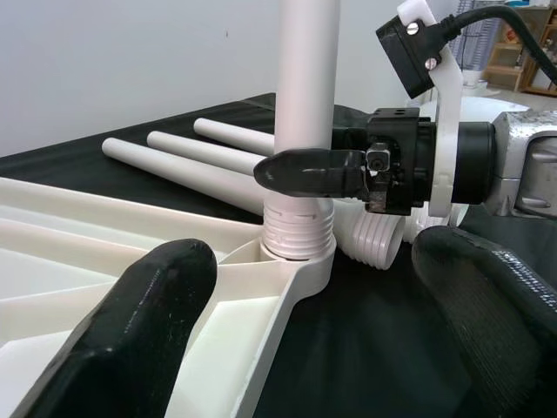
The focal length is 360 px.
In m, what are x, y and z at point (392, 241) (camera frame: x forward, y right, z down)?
(0.256, 0.080, 0.025)

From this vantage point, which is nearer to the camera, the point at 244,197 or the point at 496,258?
the point at 496,258

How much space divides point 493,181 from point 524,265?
13.9 cm

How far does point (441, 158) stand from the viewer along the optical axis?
18.8 cm

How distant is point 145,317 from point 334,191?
146 mm

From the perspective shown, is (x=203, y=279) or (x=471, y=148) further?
(x=471, y=148)

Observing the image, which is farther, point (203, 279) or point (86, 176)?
point (86, 176)

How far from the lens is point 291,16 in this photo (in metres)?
0.198

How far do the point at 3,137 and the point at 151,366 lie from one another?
59.3 cm

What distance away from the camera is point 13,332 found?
0.211 meters

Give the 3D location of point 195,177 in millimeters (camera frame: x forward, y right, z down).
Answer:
(359, -87, -30)

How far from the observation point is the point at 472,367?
2.93 inches

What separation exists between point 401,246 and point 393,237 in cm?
5.6

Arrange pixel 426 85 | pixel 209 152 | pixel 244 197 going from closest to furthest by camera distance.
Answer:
pixel 426 85 < pixel 244 197 < pixel 209 152

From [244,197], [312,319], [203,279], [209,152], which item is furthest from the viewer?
[209,152]

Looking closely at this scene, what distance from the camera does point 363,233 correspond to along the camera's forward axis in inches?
10.15

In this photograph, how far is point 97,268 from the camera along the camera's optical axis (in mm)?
265

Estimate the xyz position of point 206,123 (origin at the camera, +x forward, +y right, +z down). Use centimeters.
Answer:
(50.6, -10.7, -12.0)

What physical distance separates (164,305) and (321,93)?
0.151 m

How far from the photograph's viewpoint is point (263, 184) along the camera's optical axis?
0.209 m

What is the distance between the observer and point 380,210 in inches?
8.27

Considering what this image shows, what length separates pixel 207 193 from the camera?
358 mm
